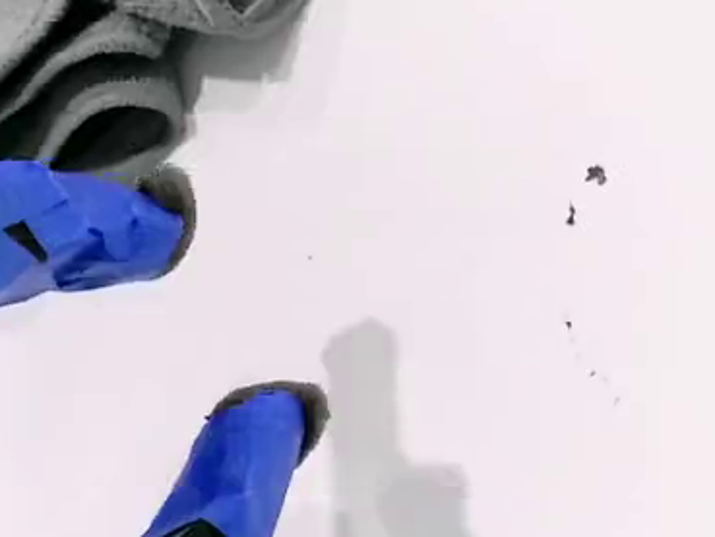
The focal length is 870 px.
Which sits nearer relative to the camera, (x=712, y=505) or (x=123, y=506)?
(x=712, y=505)

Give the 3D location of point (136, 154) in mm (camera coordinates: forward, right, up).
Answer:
(226, -57, 29)

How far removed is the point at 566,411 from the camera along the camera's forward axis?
17.0cm

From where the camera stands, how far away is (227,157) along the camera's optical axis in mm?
218

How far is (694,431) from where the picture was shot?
158mm

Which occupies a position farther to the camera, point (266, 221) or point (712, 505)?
point (266, 221)

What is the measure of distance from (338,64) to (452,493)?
0.329 feet

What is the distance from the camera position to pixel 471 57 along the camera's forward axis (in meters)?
0.189

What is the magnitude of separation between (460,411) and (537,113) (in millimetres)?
63

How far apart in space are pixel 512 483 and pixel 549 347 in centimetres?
2.8

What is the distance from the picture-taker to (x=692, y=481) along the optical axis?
0.157m

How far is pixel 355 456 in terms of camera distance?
0.628ft

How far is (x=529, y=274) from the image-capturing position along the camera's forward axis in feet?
0.581

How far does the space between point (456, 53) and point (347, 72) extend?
0.027 m

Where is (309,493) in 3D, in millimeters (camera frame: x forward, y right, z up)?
(196, -11, -51)

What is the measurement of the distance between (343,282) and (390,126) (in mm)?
36

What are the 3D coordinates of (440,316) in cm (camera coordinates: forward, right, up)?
(18.5, 1.8, -1.0)

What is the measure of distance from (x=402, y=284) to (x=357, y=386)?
2.5 cm

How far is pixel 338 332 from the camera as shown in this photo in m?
0.197

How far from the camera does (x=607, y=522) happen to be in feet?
0.536

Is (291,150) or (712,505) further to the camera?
(291,150)
